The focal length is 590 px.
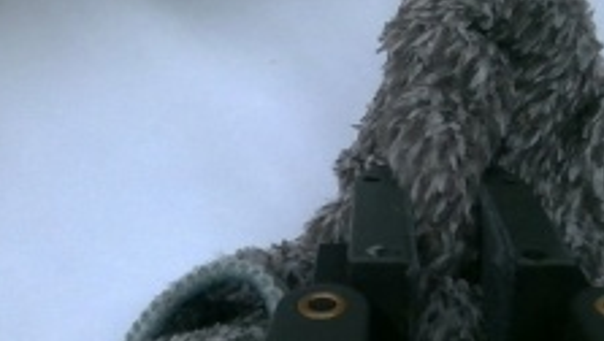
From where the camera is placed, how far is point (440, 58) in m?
0.102

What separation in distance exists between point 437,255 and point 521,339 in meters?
0.019

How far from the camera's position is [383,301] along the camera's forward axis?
7.2cm

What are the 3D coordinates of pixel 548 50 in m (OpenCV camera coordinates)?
(0.051, -0.025, 0.115)

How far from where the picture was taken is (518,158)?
0.111m

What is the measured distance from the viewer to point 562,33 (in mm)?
116

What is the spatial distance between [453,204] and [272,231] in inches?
3.43

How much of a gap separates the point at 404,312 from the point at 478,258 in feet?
0.069

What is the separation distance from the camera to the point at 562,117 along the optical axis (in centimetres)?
11.7

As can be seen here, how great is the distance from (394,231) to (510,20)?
59mm

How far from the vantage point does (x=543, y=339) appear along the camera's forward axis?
0.231 ft

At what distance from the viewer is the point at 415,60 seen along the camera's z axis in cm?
10.6

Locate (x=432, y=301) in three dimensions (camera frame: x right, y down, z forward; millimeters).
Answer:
(19, 19, 83)

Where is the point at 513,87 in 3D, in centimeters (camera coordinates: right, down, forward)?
(4.2, -1.6, 11.3)

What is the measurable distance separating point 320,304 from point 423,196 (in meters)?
0.028

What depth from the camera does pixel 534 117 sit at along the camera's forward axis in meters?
0.114

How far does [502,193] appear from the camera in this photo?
0.286 ft
